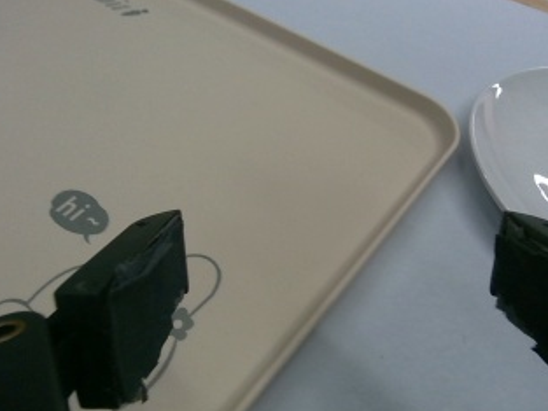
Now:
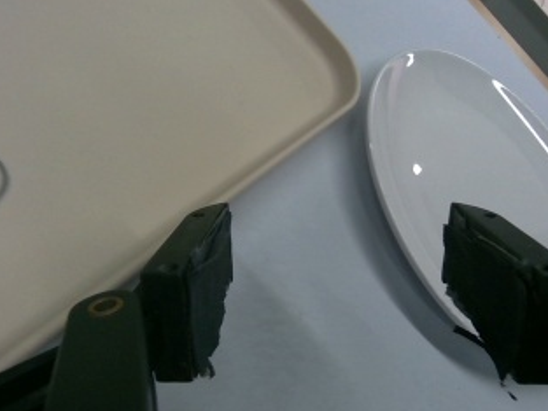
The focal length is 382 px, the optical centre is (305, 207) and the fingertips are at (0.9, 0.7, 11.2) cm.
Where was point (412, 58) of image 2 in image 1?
[499, 87]
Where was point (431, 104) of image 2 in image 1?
[535, 119]
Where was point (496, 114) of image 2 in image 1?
out of view
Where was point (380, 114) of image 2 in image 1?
[484, 145]
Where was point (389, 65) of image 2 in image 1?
[480, 101]
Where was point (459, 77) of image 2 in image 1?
out of view
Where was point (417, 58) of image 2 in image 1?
[506, 85]
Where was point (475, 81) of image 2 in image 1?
out of view
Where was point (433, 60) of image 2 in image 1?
[523, 80]
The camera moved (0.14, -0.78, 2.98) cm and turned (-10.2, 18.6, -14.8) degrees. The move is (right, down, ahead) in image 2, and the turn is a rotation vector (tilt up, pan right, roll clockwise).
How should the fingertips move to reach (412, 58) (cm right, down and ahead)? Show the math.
In image 1: (499, 87)
Lens distortion: small, but the shift is too small to rely on once the turn is undone
Estimated depth ~ 23.1 cm
Right of the camera = (x - centre x) * depth / focal length = (412 - 305) * 23.1 / 382 = 6.5 cm
Down from the camera = (y - centre y) * depth / focal length = (58 - 207) * 23.1 / 382 = -9.0 cm
Offset = (right, down, depth) - fingertips = (6.5, -9.0, 23.1) - (0.9, 0.7, 11.2) = (5.6, -9.7, 11.9) cm
Between the fingers? no
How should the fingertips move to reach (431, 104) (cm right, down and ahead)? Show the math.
In image 1: (535, 119)
Lens distortion: small, but the shift is too small to rely on once the turn is undone
Estimated depth ~ 23.5 cm
Right of the camera = (x - centre x) * depth / focal length = (431 - 305) * 23.5 / 382 = 7.8 cm
Down from the camera = (y - centre y) * depth / focal length = (104 - 207) * 23.5 / 382 = -6.3 cm
Offset = (right, down, depth) - fingertips = (7.8, -6.3, 23.5) - (0.9, 0.7, 11.2) = (6.9, -7.0, 12.3) cm
Between the fingers? no
